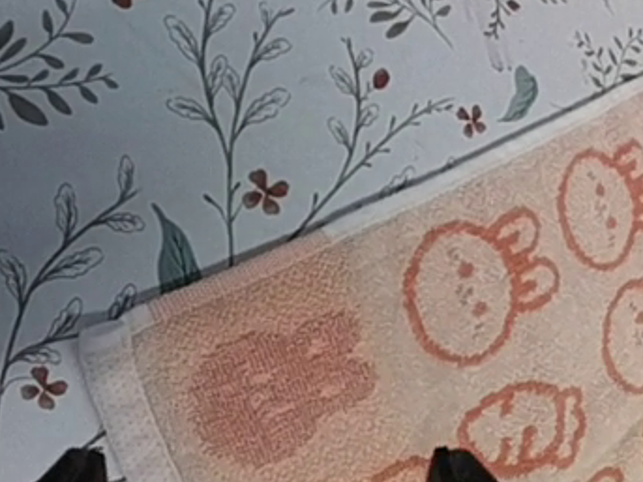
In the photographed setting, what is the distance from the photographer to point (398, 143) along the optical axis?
212 millimetres

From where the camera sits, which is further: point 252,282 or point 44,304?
point 252,282

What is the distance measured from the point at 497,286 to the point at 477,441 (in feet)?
0.183

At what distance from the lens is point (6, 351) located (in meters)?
0.160

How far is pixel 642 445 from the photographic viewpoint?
0.249 metres

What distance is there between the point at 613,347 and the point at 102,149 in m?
0.210

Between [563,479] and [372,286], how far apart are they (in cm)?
11.6

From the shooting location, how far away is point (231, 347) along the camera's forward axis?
18.5 centimetres

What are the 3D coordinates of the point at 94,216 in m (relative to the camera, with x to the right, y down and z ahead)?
(-0.064, -0.006, 0.172)

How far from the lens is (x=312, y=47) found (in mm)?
202

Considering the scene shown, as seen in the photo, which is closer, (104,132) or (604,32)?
(104,132)

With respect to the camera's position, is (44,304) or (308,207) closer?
(44,304)

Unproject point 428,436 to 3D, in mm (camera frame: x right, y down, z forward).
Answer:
(36, 66, 209)

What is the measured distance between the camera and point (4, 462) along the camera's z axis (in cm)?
15.7

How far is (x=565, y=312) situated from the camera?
9.27 inches

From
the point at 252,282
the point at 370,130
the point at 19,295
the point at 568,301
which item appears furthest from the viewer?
the point at 568,301

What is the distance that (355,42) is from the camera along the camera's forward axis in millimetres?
209

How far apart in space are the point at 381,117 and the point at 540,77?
0.079 meters

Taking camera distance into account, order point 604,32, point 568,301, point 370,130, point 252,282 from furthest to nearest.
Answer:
point 604,32, point 568,301, point 370,130, point 252,282

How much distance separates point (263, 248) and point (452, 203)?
0.069 metres

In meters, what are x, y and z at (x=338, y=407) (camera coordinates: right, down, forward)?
(0.006, 0.052, 0.197)

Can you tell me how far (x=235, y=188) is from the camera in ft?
0.619
